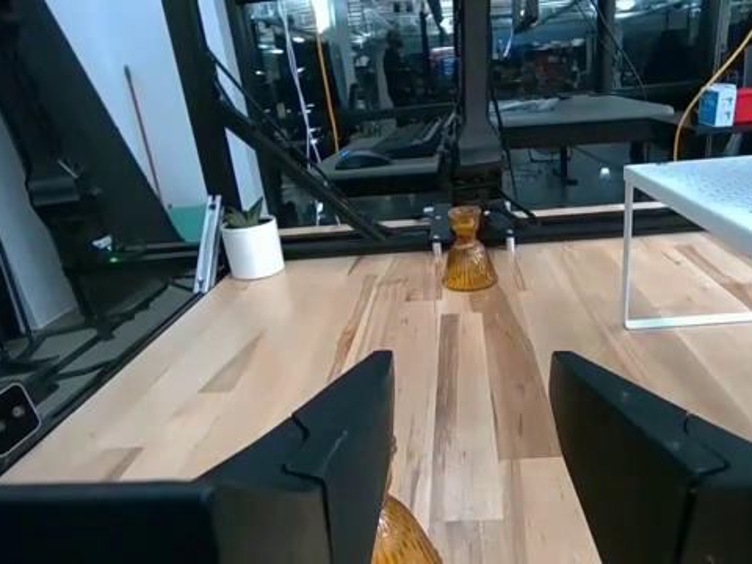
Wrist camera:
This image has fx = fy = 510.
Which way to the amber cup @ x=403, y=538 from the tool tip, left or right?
left
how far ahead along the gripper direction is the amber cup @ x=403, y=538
approximately 0.100 metres
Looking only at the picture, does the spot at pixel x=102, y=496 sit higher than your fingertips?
no
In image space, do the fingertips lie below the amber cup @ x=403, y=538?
no
